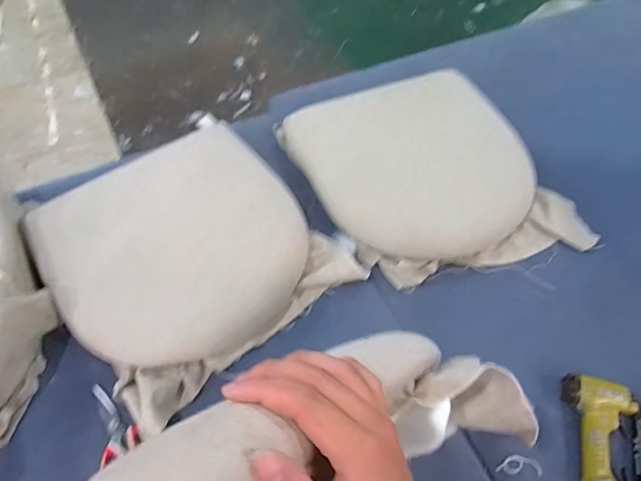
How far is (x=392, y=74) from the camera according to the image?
4.027ft

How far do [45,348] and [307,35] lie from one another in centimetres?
229.3

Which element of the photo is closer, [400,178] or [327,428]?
[327,428]

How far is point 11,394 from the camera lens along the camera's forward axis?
2.454 ft

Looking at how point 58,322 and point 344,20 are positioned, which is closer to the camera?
point 58,322

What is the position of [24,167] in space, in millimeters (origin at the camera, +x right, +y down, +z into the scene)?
(-1308, -326, 2081)

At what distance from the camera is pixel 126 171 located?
918 millimetres

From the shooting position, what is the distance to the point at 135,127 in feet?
7.08

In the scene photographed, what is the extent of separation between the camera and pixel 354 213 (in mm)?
913

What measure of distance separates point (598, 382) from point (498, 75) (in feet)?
2.91

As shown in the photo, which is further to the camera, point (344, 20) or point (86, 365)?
point (344, 20)

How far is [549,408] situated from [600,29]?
1.22 metres

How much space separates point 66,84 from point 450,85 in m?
2.12

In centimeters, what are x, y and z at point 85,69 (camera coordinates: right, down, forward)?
(-120.6, -88.0, 240.6)

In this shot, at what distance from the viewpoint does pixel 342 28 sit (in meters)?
2.63

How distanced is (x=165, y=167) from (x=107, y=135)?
1.39 metres

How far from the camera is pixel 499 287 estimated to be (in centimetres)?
87.6

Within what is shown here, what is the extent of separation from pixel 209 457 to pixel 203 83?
2.35m

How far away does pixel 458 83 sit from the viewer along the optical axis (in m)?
1.00

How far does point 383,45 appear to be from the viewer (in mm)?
2642

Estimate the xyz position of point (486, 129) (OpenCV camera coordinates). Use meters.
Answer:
(0.342, -0.228, 0.924)

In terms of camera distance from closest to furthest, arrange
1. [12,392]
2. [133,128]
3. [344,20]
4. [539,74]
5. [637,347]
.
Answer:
1. [12,392]
2. [637,347]
3. [539,74]
4. [133,128]
5. [344,20]

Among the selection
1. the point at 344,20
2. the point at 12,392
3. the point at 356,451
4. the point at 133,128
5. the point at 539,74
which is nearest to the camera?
the point at 356,451
